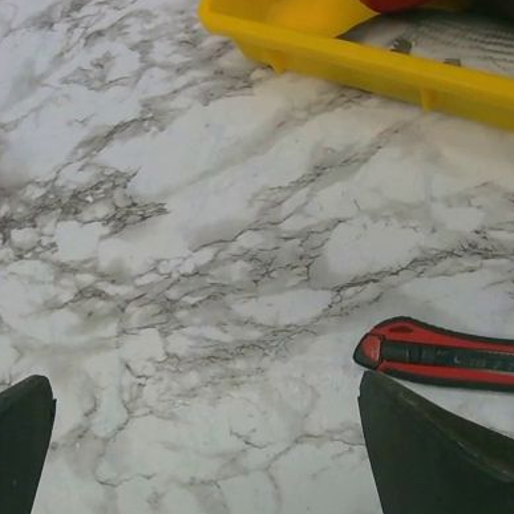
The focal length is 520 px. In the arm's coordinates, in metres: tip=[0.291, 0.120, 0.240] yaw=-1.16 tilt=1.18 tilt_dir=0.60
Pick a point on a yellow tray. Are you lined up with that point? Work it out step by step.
Yellow tray: pixel (282, 31)
Where the gripper would land if lowered vertically: (360, 426)
Gap right in the picture: about -0.019 m
Gap up in the picture: about 0.265 m
Picture right, in the arm's axes = (cos(yaw), sin(yaw)) = (cos(-1.16), sin(-1.16)) = (0.399, -0.917)
Picture up, in the arm's axes = (-sin(yaw), cos(yaw)) = (0.917, 0.399)
Move = gap right * picture right + gap up * picture up = -0.019 * (0.399, -0.917) + 0.265 * (0.917, 0.399) = (0.235, 0.123) m
Target = tip + move = (0.291, 0.120) + (0.235, 0.123) = (0.526, 0.243) m
Length of the move = sqrt(0.235^2 + 0.123^2) = 0.265 m
Lined up (within 0.02 m)? 0.265 >= 0.02, so no
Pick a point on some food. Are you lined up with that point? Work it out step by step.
Food: pixel (477, 41)
Where the gripper would land if lowered vertically: (360, 426)
Gap right in the picture: about 0.101 m
Gap up in the picture: about 0.233 m
Picture right, in the arm's axes = (cos(yaw), sin(yaw)) = (cos(-1.16), sin(-1.16)) = (0.399, -0.917)
Picture up, in the arm's axes = (-sin(yaw), cos(yaw)) = (0.917, 0.399)
Move = gap right * picture right + gap up * picture up = 0.101 * (0.399, -0.917) + 0.233 * (0.917, 0.399) = (0.254, 0.000) m
Target = tip + move = (0.291, 0.120) + (0.254, 0.000) = (0.545, 0.120) m
Length of the move = sqrt(0.254^2 + 0.000^2) = 0.254 m
Lined up (within 0.02 m)? 0.254 >= 0.02, so no
